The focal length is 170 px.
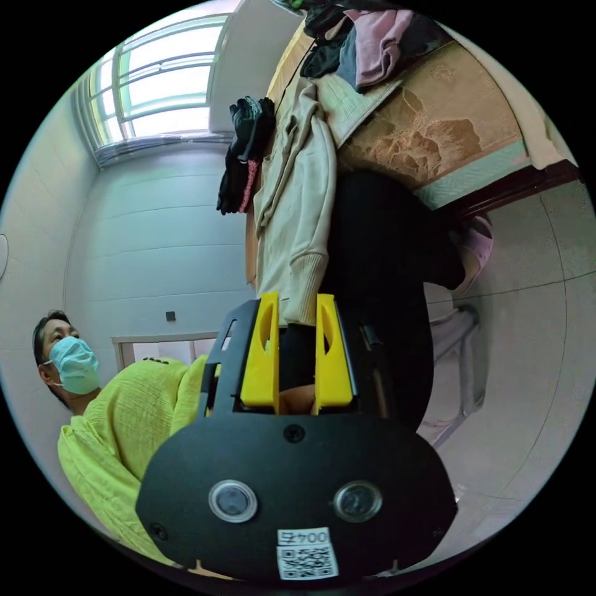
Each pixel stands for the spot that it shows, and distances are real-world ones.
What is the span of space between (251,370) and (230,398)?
0.015 m

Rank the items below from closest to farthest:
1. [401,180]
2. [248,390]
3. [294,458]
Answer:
1. [294,458]
2. [248,390]
3. [401,180]

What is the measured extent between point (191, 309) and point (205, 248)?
0.594 meters

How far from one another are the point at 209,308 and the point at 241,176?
3.708 ft

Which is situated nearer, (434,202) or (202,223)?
(434,202)

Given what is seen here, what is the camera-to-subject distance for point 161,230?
1300mm

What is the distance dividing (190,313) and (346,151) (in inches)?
64.18

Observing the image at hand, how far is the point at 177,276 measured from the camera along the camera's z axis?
1365mm

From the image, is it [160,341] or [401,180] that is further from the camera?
[160,341]

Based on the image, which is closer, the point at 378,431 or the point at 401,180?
the point at 378,431

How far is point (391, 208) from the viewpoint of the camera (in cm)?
17.8

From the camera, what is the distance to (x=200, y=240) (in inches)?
57.20

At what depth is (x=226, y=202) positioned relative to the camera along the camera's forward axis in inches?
36.33

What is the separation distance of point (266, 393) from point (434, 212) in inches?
13.81

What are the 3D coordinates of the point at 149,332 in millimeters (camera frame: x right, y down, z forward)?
(-1371, 250, 1233)

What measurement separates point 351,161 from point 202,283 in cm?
158.7

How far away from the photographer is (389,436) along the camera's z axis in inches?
1.66

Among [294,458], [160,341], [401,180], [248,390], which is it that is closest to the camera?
[294,458]

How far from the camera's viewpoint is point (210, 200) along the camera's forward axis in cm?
149.0

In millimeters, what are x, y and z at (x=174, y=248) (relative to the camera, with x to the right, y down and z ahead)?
(-1180, -536, 1356)

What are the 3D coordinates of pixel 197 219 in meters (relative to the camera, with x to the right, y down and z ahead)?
(-1.017, -0.855, 1.442)

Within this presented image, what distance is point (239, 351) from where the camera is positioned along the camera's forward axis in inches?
3.01

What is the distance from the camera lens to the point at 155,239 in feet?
4.194
